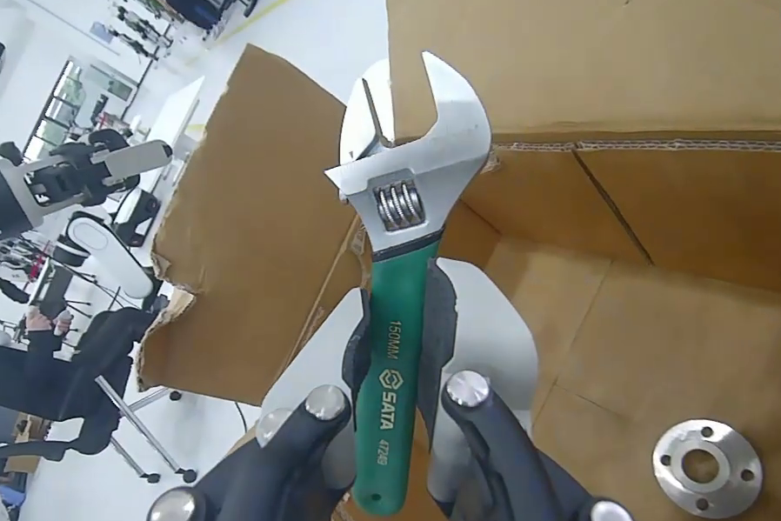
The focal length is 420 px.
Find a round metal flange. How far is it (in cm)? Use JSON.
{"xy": [728, 492], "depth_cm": 23.0}
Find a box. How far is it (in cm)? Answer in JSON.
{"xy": [720, 211], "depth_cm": 18.8}
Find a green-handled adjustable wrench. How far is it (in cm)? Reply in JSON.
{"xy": [403, 192], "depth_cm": 11.8}
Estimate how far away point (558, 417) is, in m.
0.319
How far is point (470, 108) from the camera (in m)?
0.117
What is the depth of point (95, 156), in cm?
30.9
